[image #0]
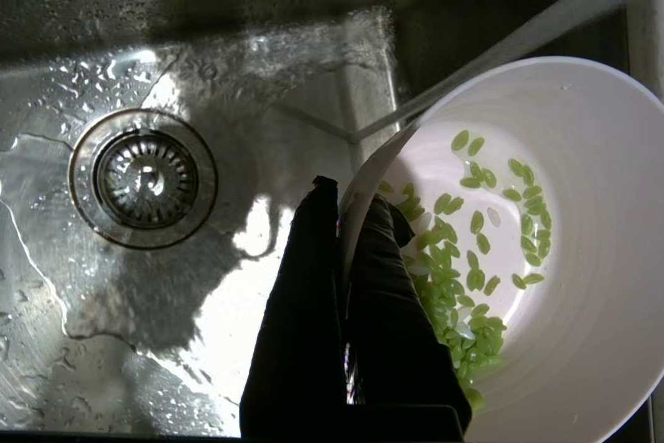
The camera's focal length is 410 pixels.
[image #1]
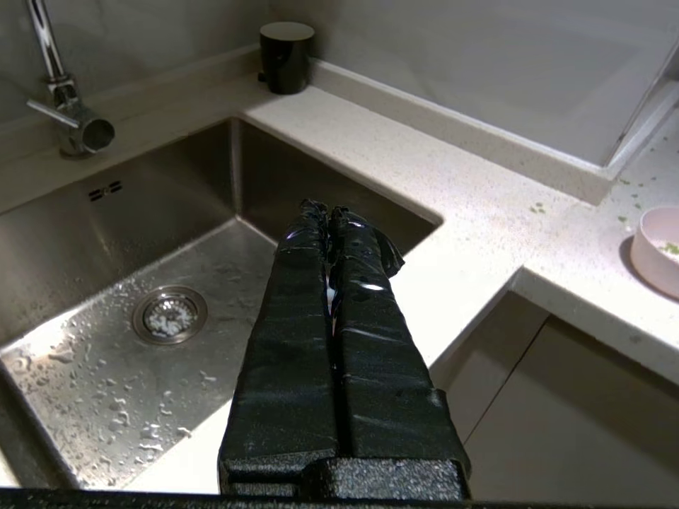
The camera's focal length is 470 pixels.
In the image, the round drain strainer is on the left.
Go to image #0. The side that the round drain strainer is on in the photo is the left.
